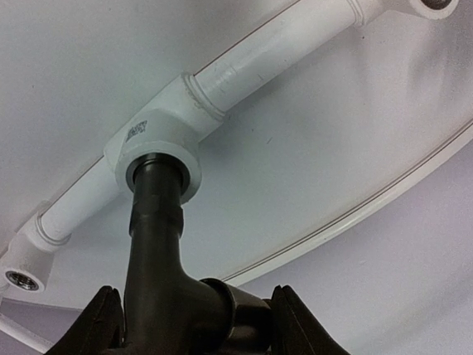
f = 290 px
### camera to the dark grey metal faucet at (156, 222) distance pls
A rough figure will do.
The dark grey metal faucet at (156, 222) appears at a camera distance of 0.09 m.

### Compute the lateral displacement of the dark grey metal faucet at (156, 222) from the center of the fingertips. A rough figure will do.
The TCP must translate sideways to align with the dark grey metal faucet at (156, 222), by 0.02 m to the left.

